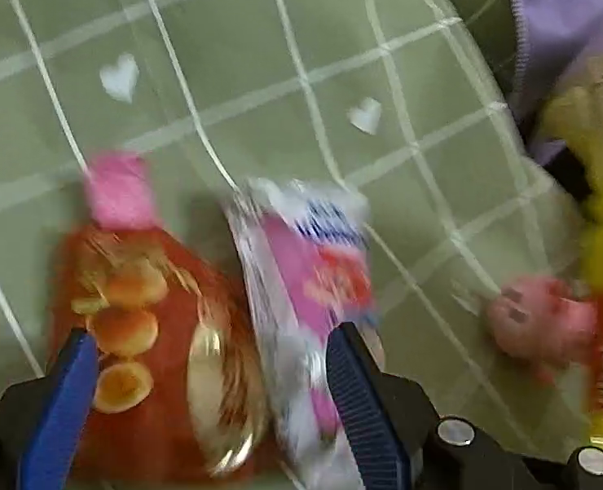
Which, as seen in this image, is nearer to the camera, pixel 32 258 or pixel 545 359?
pixel 32 258

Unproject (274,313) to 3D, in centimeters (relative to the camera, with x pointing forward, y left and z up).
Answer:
(13.5, 0.7, -1.8)

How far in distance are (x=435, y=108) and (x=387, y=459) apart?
190 millimetres

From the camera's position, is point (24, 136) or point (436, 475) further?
point (24, 136)

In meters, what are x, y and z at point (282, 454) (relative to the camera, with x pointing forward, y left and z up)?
(0.135, 0.004, -0.060)

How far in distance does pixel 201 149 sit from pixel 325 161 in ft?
0.18

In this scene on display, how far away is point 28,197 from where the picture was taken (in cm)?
14.6

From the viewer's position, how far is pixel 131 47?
0.17 metres

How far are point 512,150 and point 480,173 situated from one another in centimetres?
2.3

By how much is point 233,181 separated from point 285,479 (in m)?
0.11

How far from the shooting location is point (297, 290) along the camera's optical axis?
13.9cm

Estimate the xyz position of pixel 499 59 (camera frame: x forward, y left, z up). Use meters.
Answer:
(0.327, -0.148, 0.129)

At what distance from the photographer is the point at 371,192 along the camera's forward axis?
22.0cm

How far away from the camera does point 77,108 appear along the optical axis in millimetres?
163

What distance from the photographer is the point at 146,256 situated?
134 mm

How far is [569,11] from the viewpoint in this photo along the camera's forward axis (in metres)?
0.31

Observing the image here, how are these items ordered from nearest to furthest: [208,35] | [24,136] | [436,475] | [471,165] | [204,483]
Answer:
[436,475], [204,483], [24,136], [208,35], [471,165]

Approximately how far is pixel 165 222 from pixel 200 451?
81 millimetres

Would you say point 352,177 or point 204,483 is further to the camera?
point 352,177

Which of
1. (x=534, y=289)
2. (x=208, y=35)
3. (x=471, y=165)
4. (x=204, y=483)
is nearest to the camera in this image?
(x=204, y=483)

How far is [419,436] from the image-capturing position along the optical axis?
0.258 ft

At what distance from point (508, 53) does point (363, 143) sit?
18.2 cm

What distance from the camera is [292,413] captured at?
127mm
